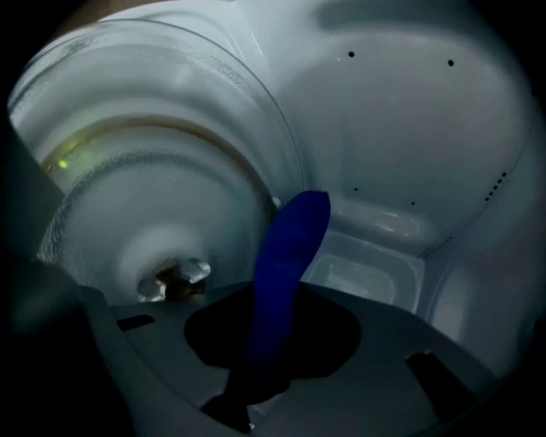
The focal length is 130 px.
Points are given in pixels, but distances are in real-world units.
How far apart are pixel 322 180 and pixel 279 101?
8.9 cm

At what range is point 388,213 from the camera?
12.2 centimetres

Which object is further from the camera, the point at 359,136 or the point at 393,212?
the point at 393,212

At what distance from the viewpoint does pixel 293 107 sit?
0.277 ft

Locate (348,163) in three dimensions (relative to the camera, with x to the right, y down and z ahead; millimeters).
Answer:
(69, -52, 108)

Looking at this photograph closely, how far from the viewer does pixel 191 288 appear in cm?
7.6

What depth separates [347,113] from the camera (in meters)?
0.074

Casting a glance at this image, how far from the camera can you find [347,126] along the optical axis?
0.269 ft

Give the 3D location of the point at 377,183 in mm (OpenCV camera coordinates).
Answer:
(102, -34, 108)

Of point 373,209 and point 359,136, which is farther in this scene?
point 373,209

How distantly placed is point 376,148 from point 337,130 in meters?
0.037

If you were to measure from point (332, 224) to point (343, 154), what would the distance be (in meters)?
0.091

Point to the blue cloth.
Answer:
(293, 243)

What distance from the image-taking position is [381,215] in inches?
4.98

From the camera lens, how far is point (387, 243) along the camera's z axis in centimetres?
13.0

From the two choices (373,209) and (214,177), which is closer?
(214,177)

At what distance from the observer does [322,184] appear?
138mm

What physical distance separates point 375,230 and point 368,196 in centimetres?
4.5
